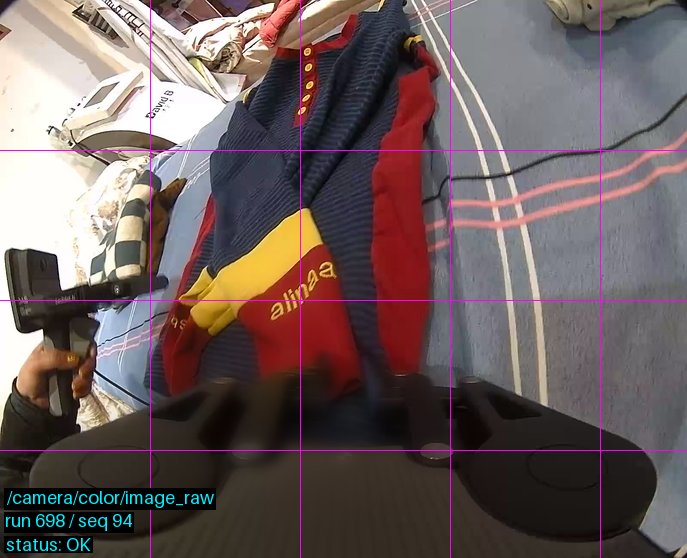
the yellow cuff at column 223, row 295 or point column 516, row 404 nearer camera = point column 516, row 404
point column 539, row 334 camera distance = 11.4cm
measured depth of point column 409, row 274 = 16.0cm
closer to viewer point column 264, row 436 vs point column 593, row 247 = point column 264, row 436
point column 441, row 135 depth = 19.1cm
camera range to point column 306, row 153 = 27.4cm
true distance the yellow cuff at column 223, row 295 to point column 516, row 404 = 23.9cm
